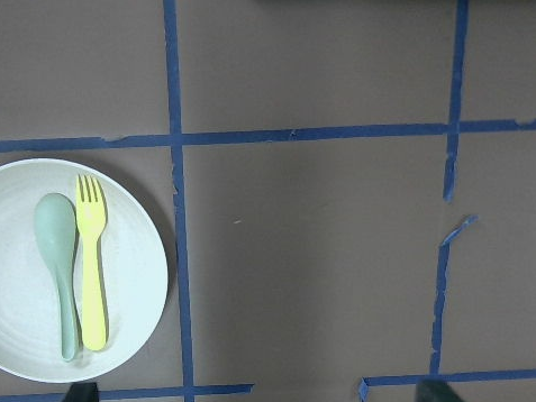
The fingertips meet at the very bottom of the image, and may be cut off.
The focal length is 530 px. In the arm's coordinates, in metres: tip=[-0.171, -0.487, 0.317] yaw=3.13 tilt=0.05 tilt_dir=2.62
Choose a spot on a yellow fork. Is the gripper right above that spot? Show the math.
Yellow fork: at (91, 270)
Going straight down, the gripper lands at: (222, 228)
Gap right in the image ≈ -0.117 m
Gap up in the image ≈ -0.033 m
Image right, in the arm's axes = (cos(yaw), sin(yaw)) = (cos(3.13), sin(3.13)) = (-1.000, 0.012)
Image up, in the arm's axes = (-sin(yaw), cos(yaw)) = (-0.012, -1.000)
Move = gap right × image right + gap up × image up = -0.117 × (-1.000, 0.012) + (-0.033) × (-0.012, -1.000) = (0.117, 0.032) m
Goal = tip + move = (-0.171, -0.487) + (0.117, 0.032) = (-0.054, -0.455) m
Distance to move = √(0.117² + 0.032²) = 0.121 m
Lined up (within 0.02 m)? 0.121 ≥ 0.02, so no
